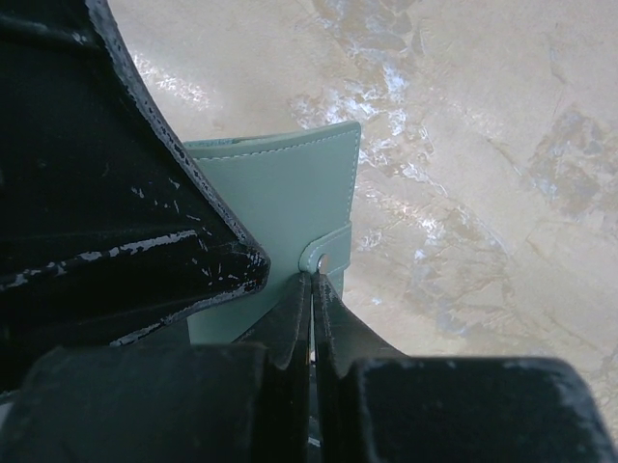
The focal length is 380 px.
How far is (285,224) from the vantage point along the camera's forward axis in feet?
0.496

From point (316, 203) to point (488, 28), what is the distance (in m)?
0.256

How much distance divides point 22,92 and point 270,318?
0.221 feet

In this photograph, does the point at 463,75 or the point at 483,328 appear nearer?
the point at 463,75

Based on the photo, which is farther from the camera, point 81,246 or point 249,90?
point 249,90

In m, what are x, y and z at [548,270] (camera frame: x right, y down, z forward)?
(0.211, 0.030, 0.341)

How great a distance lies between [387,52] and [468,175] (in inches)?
4.76

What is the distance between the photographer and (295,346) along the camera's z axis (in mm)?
80

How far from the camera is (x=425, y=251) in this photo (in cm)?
32.6

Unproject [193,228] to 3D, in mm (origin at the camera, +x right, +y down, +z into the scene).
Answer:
(-31, -2, 97)

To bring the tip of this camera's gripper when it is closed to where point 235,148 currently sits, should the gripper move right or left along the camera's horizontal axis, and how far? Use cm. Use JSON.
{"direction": "left", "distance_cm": 2.5}

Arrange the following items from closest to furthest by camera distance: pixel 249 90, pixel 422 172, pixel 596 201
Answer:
pixel 249 90, pixel 422 172, pixel 596 201

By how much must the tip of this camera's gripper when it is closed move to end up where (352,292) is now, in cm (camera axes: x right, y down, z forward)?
(3.2, 2.9, 17.5)

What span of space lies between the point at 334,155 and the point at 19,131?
0.360 feet

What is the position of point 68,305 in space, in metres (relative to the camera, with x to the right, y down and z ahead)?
(-0.051, 0.014, 0.077)

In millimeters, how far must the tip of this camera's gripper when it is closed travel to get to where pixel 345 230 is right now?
39

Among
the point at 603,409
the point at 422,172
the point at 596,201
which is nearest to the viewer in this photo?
the point at 422,172

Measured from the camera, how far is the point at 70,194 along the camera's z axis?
0.072m

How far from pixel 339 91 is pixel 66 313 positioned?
0.268 meters

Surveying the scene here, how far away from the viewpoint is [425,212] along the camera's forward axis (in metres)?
0.322

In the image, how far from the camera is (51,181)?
6.9 centimetres

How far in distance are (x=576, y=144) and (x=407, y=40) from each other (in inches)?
6.88

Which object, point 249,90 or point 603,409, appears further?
point 603,409

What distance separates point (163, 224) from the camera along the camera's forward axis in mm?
90

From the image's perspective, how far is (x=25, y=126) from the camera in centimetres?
6.3

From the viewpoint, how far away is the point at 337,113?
303 mm

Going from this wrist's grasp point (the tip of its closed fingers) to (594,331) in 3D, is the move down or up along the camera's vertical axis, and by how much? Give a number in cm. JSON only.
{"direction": "down", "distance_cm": 7.1}
